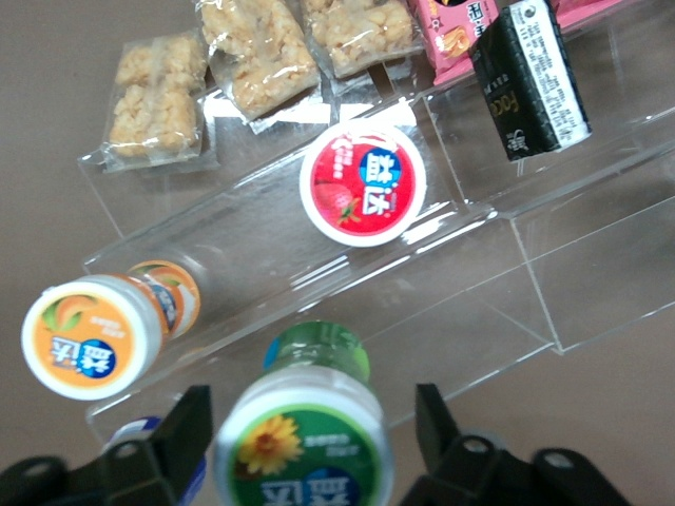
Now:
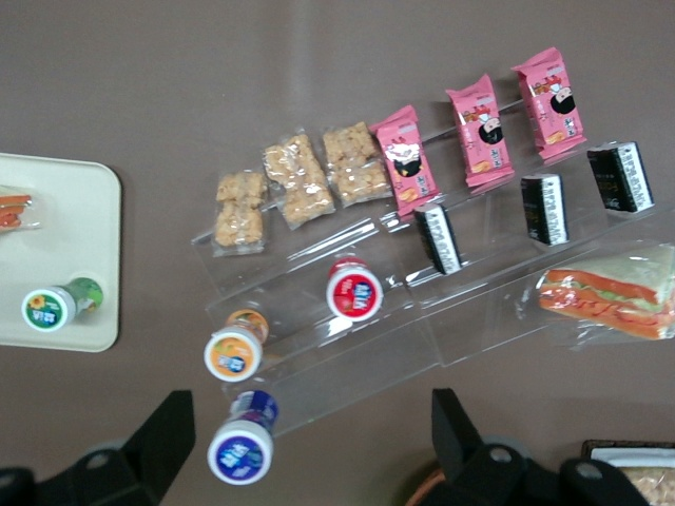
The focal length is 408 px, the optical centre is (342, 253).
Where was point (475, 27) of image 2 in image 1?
out of view
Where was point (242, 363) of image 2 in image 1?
[108, 354]
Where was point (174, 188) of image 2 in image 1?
[54, 78]
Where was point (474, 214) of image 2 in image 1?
hidden
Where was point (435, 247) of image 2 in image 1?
[533, 86]
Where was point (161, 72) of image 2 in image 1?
out of view
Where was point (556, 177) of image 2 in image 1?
out of view
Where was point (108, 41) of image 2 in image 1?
out of view
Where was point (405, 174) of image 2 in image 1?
[446, 2]
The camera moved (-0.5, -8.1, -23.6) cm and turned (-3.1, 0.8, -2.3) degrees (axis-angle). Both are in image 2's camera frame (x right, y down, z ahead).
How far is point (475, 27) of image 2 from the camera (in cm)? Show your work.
Same point in image 1: out of view, so can't triangulate
Estimated depth ≈ 53.1 cm
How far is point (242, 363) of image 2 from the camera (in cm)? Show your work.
Same point in image 1: (108, 354)
Lens distortion: small
Without the rotation = (108, 354) rotated by (3.1, -0.8, 2.3) degrees = (100, 322)
Parallax in x = 100 - 242 = -142 px
Pixels from centre = 100 - 342 = -242 px
Depth = (focal length * move right - pixels from centre * move ahead) / parallax = (408 * (-0.5) - (-242) * (-23.6)) / (-142) = (-204 - 5711.2) / (-142) = -5915.2 / (-142) = 41.7 cm
